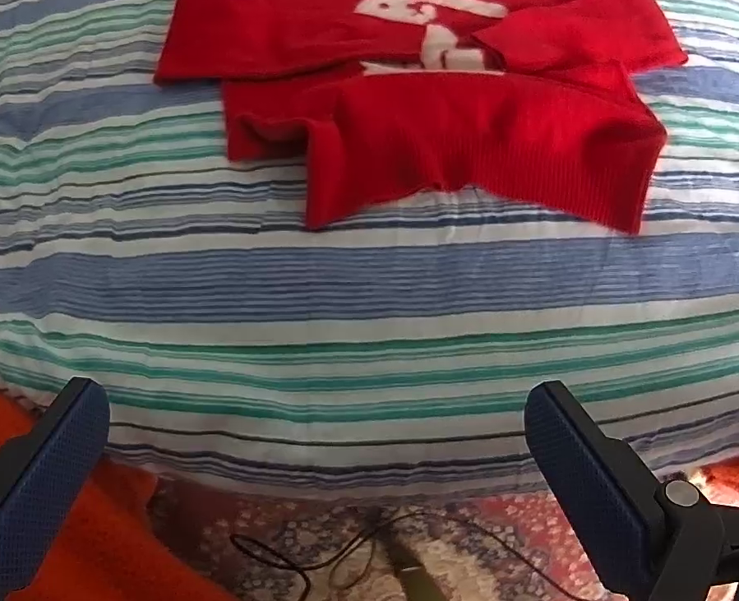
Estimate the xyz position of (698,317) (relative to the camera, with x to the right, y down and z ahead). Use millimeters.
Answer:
(226, 19, 297)

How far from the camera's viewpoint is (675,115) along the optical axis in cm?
38.0

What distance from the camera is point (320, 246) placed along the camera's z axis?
0.336 metres

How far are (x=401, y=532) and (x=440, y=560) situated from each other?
73mm

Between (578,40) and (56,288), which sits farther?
(578,40)

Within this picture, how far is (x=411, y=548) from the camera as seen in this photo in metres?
0.682

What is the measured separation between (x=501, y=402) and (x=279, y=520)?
1.745 ft

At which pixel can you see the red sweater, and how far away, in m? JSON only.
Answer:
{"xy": [426, 80], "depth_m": 0.357}

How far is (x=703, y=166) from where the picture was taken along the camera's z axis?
35.6cm

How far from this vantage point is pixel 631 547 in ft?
0.234

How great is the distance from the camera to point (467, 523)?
69.5 centimetres

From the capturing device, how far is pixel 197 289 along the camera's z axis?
0.327 metres

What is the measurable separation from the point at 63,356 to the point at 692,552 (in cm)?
34.0

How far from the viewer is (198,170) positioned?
0.370 m

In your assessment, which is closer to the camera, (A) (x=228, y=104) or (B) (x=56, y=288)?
(B) (x=56, y=288)

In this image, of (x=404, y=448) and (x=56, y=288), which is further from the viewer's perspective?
(x=56, y=288)

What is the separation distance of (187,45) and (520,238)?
1.123ft

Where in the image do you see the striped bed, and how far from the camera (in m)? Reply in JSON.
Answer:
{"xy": [7, 205], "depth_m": 0.366}

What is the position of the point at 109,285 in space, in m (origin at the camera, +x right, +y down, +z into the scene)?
(-0.182, -0.007, 0.326)
